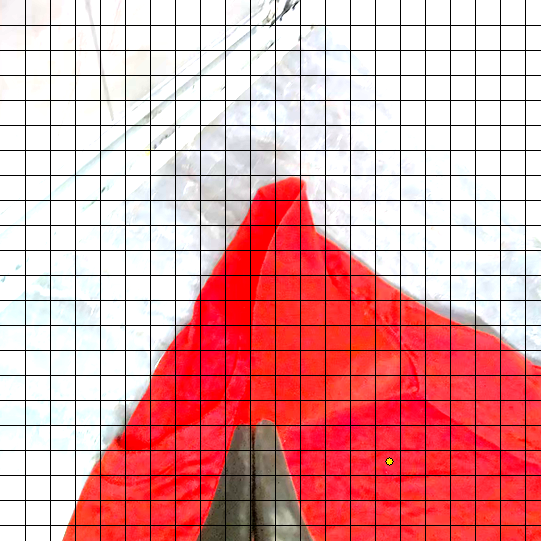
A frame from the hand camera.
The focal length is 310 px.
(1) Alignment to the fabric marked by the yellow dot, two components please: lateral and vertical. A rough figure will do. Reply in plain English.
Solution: Depth aside, aligning with the fabric marked by the yellow dot needs a move of 13 cm right and 19 cm down.
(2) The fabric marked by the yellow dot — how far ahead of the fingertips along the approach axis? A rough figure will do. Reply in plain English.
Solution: The fabric marked by the yellow dot lies ahead of the gripper tips, along the gripper axis, by 12 cm.
